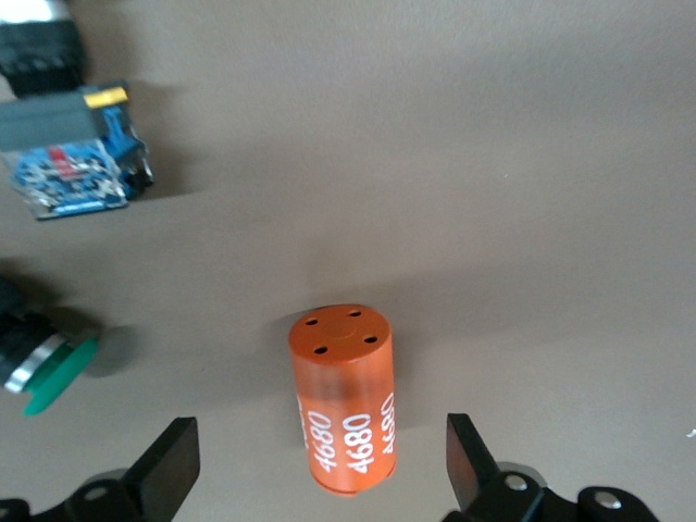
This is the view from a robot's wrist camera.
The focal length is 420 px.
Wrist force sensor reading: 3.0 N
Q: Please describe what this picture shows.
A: The picture shows an orange cylinder marked "4680" standing on a plain greyish surface between two black gripper fingers, with a blue electronic-looking device and a black object with a green end at the left.
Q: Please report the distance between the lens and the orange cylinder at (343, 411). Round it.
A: Approximately 0.18m.
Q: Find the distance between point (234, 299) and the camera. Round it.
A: 0.20m, roughly.
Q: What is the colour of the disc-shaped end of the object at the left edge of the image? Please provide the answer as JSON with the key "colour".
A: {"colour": "green"}
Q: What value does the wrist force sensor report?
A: 3.0 N
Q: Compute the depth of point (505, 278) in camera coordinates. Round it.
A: I'd estimate 0.20m.
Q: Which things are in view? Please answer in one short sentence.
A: In view are a labelled cylinder, a blue electronic-looking device, a black object with a green end, and two black gripper fingers.
